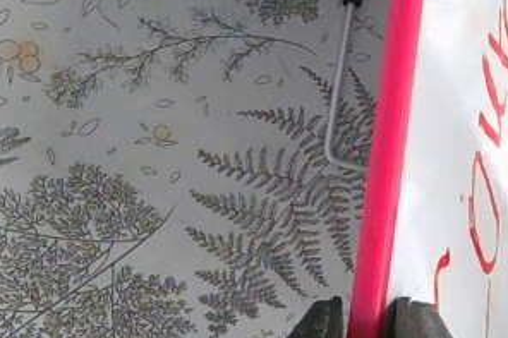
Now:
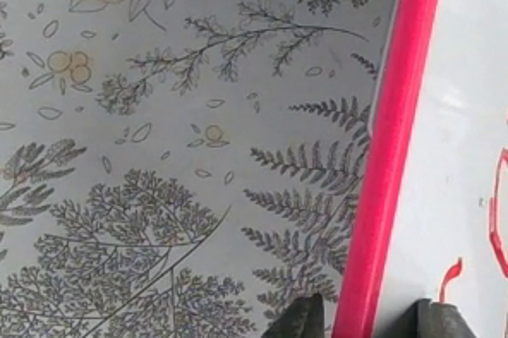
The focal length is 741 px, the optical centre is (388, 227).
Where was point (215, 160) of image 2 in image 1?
[162, 159]
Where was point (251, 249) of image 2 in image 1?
[194, 249]
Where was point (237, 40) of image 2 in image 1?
[189, 43]
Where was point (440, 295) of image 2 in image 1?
moved
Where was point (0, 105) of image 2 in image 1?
out of view
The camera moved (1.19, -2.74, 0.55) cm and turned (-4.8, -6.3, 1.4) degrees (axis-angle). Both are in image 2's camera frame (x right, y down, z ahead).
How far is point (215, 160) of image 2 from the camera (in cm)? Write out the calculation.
Match in image 1: (162, 159)
Lens distortion: small
Corrected for the turn = (162, 159) rotated by (4.8, 6.3, -1.4) degrees = (244, 103)
Parallax in y = 103 − 160 = -57 px
Pixels from centre = 103 − 227 = -124 px
Depth = (focal length × move down − pixels from centre × move ahead) / parallax = (741 × (-2.74) − (-124) × 0.55) / (-57) = (-2030.34 − (-68.2)) / (-57) = -1962.14 / (-57) = 34.4 cm
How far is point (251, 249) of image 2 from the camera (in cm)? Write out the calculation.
Match in image 1: (194, 249)
Lens distortion: small
Corrected for the turn = (194, 249) rotated by (4.8, 6.3, -1.4) degrees = (279, 191)
Parallax in y = 191 − 249 = -58 px
Pixels from centre = 191 − 227 = -36 px
Depth = (focal length × move down − pixels from centre × move ahead) / parallax = (741 × (-2.74) − (-36) × 0.55) / (-58) = (-2030.34 − (-19.8)) / (-58) = -2010.54 / (-58) = 34.7 cm
